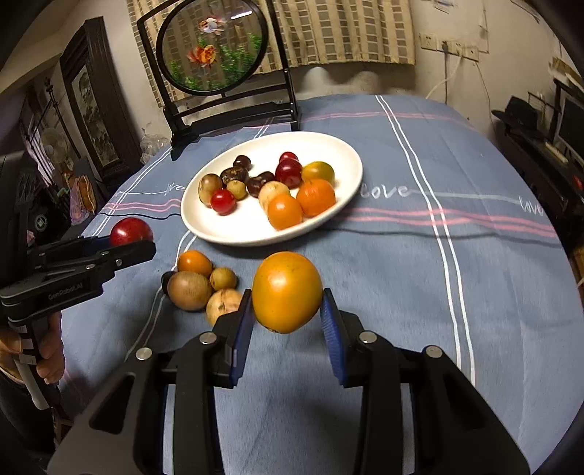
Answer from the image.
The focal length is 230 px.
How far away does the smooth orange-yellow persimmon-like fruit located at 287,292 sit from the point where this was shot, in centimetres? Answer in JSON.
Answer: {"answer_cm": 9.7}
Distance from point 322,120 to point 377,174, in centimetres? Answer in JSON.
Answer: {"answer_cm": 25.5}
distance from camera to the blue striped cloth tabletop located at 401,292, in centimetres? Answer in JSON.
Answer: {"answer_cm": 17.5}
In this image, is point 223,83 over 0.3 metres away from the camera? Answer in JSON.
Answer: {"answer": true}
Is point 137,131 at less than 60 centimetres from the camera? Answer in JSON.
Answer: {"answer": false}
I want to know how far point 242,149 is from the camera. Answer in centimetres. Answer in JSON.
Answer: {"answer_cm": 37.4}
